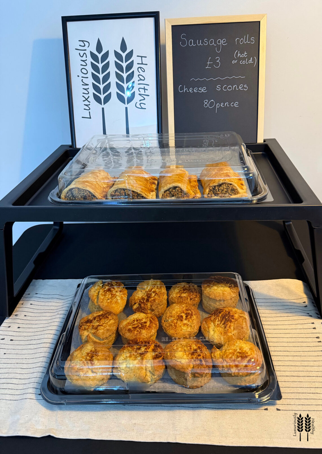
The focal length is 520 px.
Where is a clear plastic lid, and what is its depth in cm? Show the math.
Pixel: (160, 170)
Edges: (60, 174), (254, 166)
Size in the image = √((254 − 60)² + (174 − 166)²) = 194 px
True size ≈ 33.0 cm
Depth = focal length × true size / size in the image = 520 × 33.0 / 194 = 88.5 cm
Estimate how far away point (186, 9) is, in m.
1.08
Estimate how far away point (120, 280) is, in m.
0.93
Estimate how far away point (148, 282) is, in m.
0.91
